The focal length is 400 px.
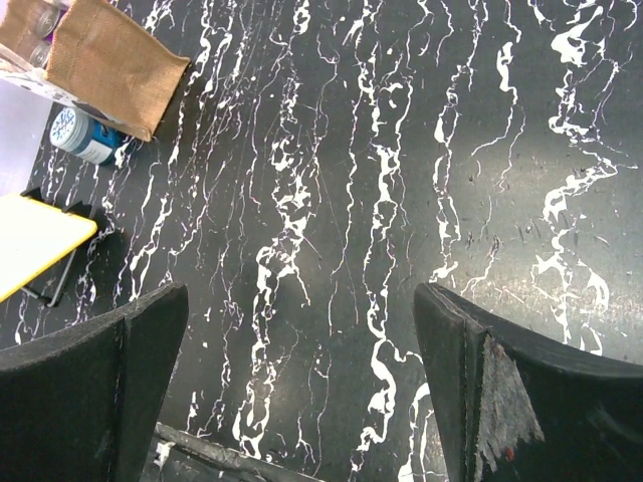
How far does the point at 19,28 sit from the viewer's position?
57.8 centimetres

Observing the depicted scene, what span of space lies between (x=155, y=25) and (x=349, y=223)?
53.9 cm

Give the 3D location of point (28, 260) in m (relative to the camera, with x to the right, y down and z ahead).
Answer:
(-0.392, 0.021, 0.522)

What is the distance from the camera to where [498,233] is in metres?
0.34

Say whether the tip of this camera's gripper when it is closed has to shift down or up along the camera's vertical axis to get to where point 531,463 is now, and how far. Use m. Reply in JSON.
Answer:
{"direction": "down", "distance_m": 0.025}

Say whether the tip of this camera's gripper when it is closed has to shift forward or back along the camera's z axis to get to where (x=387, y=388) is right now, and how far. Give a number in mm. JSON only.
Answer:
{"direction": "forward", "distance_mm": 198}

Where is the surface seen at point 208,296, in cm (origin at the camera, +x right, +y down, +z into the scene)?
(-13.4, 6.1, 46.6)

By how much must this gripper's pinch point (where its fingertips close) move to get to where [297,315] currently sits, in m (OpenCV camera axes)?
(-0.017, 0.056, 0.256)

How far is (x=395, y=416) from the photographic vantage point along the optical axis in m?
0.34

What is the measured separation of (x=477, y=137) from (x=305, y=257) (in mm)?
205

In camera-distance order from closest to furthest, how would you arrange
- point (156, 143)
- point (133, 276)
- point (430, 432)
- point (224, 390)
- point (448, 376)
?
point (448, 376) < point (430, 432) < point (224, 390) < point (133, 276) < point (156, 143)

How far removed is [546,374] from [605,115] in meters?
0.34

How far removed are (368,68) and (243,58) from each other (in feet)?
0.65

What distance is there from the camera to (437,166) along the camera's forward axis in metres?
0.38

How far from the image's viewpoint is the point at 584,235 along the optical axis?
12.13 inches

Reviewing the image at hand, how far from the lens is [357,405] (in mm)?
356

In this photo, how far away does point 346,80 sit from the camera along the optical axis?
0.45 metres

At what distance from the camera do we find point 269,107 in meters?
0.50

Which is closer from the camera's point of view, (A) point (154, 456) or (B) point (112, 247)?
(A) point (154, 456)

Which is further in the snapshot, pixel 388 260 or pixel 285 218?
pixel 285 218

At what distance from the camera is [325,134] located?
0.45m

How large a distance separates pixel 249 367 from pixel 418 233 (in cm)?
22.3

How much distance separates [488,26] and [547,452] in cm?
42.7

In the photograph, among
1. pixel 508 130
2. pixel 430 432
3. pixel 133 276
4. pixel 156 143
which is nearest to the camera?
pixel 430 432

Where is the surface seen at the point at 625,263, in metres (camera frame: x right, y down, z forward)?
(0.226, 0.014, 0.292)

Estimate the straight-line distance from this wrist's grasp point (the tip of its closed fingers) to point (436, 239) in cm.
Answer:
24.0

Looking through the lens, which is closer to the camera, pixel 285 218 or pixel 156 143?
pixel 285 218
